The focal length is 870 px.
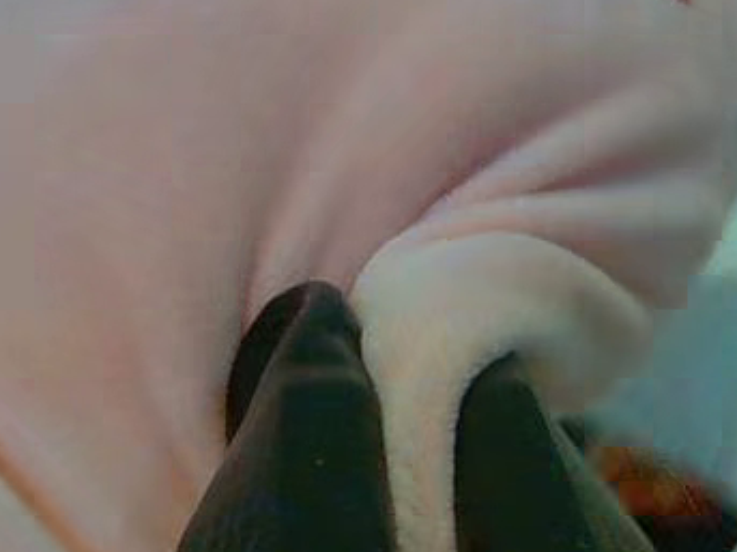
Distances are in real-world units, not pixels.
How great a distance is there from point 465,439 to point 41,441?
50 millimetres

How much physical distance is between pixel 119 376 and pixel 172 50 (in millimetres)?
44

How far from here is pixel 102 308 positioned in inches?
3.97

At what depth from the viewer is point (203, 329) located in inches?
4.00

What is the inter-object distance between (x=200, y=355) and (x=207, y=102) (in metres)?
0.034

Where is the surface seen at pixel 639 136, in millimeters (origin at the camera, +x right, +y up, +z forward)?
(38, 20, 126)

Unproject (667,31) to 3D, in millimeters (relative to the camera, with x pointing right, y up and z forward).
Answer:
(45, 37, 135)

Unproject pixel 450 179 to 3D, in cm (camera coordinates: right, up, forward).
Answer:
(1.0, 1.2, 11.4)

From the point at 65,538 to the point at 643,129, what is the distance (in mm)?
94

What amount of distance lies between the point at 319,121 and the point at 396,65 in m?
0.013

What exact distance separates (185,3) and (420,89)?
33mm

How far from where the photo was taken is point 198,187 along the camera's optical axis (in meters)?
0.108

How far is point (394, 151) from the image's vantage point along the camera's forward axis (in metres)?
0.112

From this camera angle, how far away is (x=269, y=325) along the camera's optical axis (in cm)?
9.6

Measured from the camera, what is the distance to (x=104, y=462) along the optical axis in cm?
9.4

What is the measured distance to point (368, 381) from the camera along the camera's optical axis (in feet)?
0.245

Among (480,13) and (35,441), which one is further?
(480,13)

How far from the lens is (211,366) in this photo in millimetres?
100

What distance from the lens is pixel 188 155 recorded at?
109 mm
